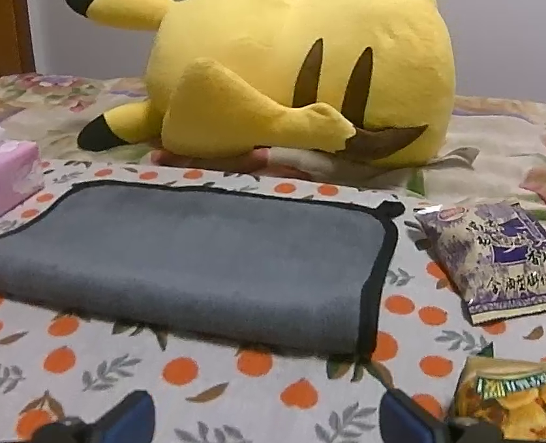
delta depth pixel (29, 115) vs the purple snack bag at (506, 262), in centimetres?
Answer:
44.2 cm
How far does pixel (426, 397) lie from the point of view of this shot, in centimetres?
Answer:
23.9 cm
From the camera, how far is the grey towel at (195, 262), in centimetres?
Answer:
32.7 cm
